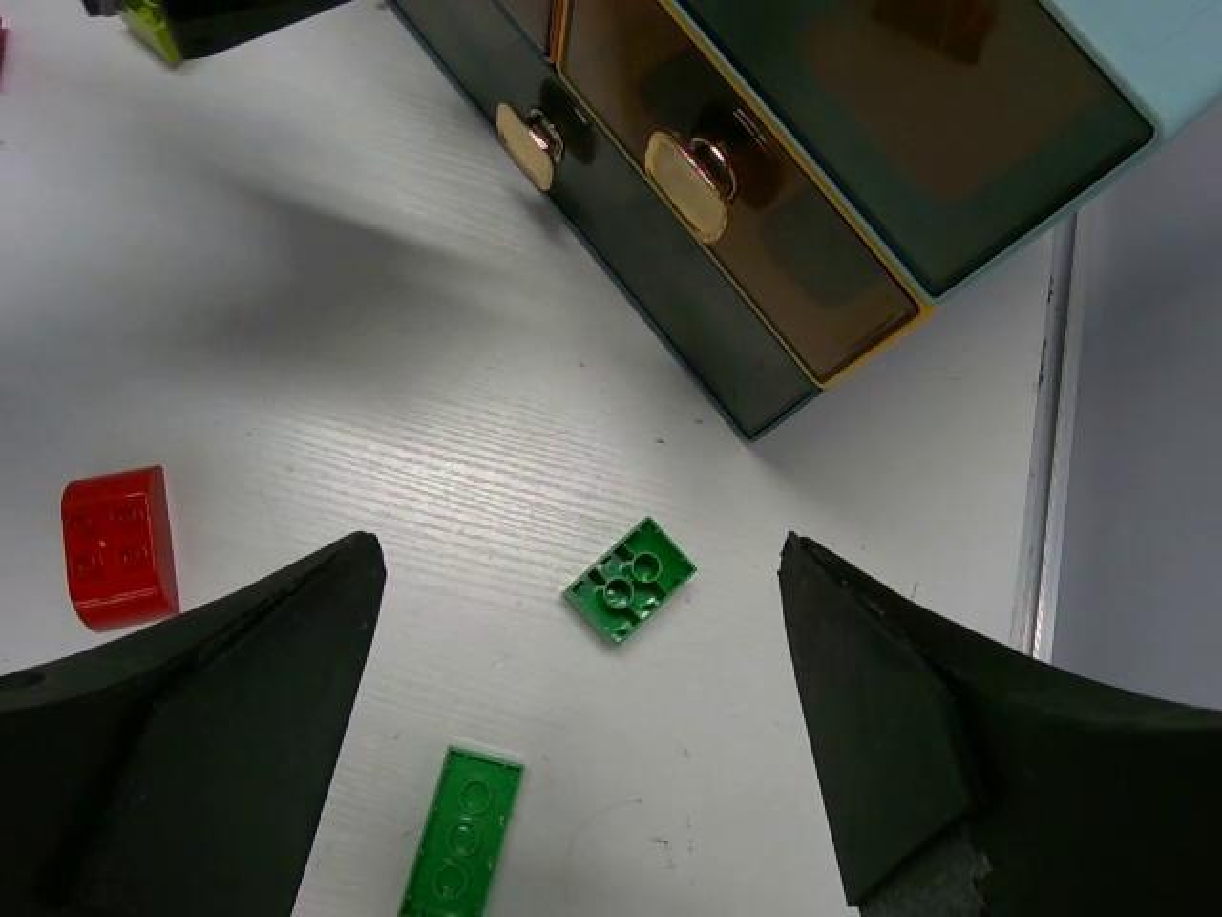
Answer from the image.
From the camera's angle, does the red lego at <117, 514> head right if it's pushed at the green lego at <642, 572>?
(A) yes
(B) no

(A)

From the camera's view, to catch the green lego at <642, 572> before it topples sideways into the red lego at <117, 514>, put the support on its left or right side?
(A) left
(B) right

(A)

